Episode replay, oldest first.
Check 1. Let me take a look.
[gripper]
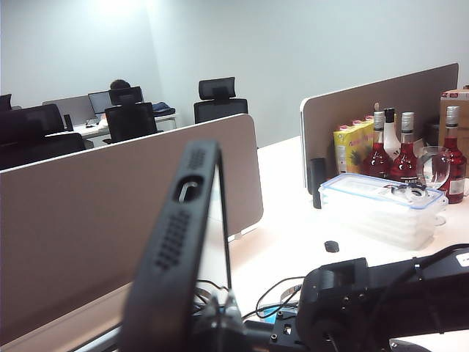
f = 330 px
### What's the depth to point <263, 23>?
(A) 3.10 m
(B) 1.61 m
A

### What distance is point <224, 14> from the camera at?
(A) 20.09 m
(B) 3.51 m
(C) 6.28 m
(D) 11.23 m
B

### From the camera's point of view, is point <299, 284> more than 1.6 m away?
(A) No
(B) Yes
A

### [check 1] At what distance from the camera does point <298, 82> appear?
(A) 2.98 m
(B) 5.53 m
A

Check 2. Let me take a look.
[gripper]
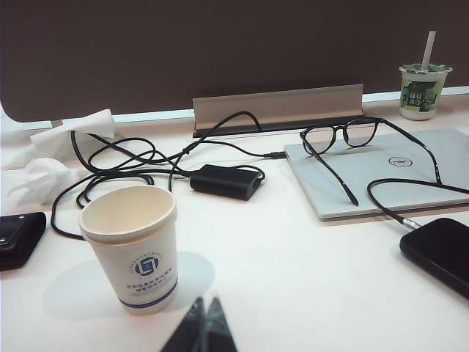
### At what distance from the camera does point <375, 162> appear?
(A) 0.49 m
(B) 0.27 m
A

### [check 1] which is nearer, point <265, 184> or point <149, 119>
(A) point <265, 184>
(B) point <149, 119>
A

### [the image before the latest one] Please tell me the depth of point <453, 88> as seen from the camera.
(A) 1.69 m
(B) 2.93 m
A

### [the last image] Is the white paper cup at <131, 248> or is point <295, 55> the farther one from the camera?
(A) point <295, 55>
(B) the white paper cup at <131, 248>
A

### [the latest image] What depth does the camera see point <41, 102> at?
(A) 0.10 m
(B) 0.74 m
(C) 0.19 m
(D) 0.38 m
B

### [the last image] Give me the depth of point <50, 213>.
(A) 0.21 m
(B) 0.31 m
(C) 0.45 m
C

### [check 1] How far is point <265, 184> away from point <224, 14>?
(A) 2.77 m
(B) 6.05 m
A

